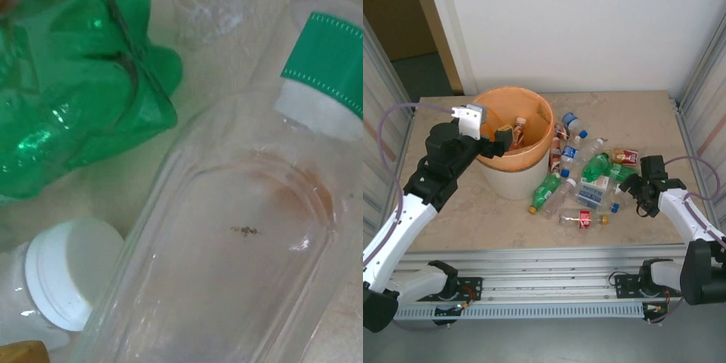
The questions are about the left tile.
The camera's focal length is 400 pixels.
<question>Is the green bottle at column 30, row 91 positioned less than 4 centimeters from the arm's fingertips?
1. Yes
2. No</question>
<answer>2.</answer>
